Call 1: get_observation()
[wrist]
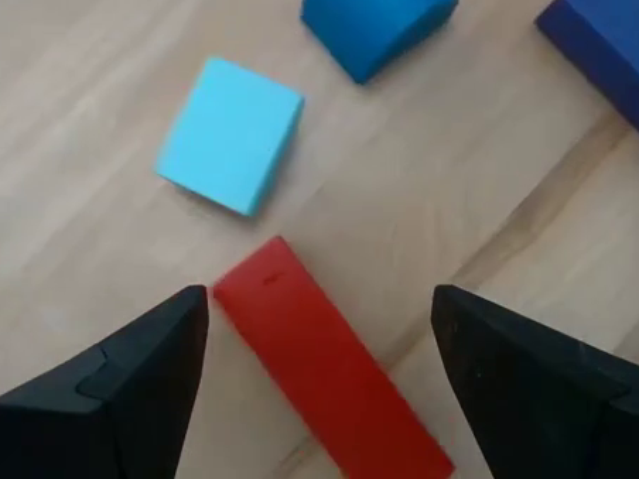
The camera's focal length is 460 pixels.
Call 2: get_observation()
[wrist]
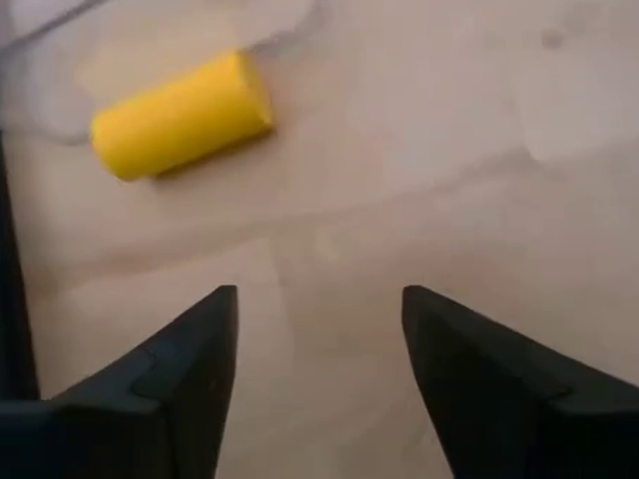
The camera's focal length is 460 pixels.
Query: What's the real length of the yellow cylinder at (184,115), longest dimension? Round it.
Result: 6 cm
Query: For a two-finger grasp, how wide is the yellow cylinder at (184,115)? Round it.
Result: 3 cm
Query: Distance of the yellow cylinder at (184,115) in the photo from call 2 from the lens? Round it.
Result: 16 cm
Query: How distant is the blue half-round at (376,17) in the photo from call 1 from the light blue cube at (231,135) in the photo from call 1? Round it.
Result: 5 cm
